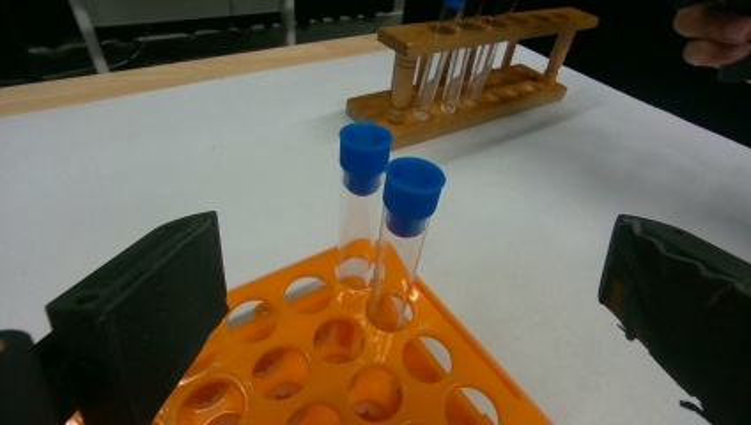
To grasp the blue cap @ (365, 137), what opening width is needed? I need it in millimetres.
About 14 millimetres, judging by the image.
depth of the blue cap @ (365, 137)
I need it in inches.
The blue cap @ (365, 137) sits about 4.7 inches away.
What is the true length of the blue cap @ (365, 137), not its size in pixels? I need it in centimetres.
It measures roughly 2.2 centimetres.
